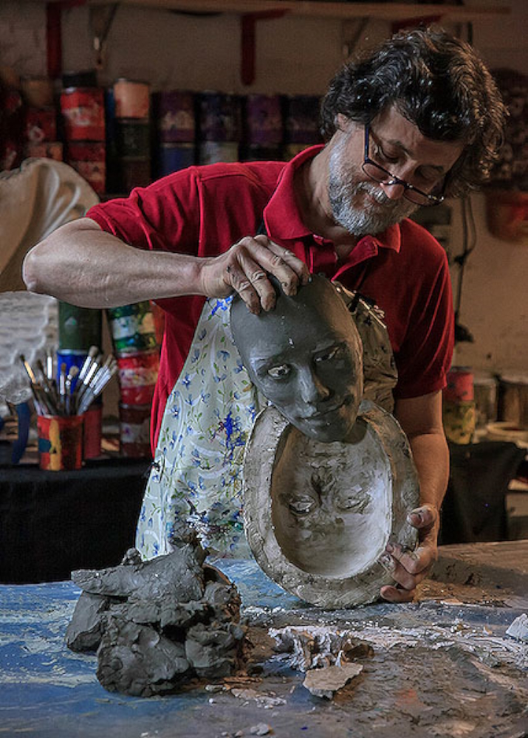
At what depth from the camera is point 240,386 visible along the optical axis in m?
2.03

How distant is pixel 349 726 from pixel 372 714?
0.05 m

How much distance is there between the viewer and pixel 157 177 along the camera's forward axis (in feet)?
13.2

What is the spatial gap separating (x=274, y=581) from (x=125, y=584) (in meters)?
0.33

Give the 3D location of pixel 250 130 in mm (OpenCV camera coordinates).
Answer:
(-54, -972, 4020)

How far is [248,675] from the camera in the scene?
155 cm

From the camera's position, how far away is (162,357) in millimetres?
2232

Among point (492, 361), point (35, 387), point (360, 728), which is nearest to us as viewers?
point (360, 728)

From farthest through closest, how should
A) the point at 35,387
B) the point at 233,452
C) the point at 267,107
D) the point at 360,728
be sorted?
1. the point at 267,107
2. the point at 35,387
3. the point at 233,452
4. the point at 360,728

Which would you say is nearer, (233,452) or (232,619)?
(232,619)

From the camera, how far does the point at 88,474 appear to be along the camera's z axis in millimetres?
3270

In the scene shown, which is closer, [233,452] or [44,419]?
[233,452]

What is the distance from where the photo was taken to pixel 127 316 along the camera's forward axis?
10.6 ft

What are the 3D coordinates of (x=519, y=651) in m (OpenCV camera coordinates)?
(0.44, 0.48, 1.68)

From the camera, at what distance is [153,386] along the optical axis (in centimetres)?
332

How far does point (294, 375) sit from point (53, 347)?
210 centimetres

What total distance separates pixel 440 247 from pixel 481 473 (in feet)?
5.28

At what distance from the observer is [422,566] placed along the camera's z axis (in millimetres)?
1901

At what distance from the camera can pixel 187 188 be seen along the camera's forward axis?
6.84 feet

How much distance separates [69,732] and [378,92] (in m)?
1.29

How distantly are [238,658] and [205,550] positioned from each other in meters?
0.22

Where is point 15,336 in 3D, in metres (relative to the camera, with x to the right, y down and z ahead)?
(-0.92, -0.12, 3.65)

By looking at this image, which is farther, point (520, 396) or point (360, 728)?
point (520, 396)
